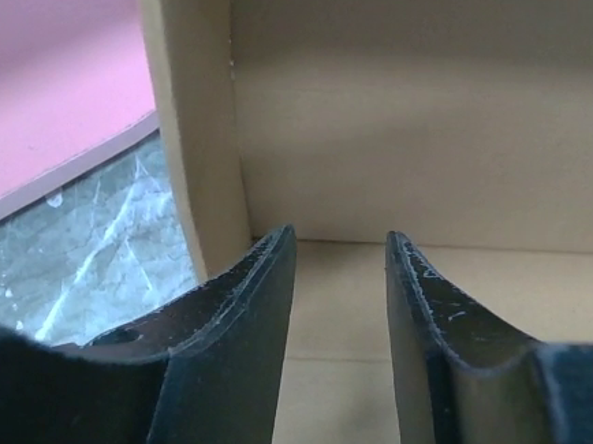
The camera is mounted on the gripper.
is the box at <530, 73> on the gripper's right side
Yes.
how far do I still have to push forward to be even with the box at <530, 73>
Estimated 64 millimeters.
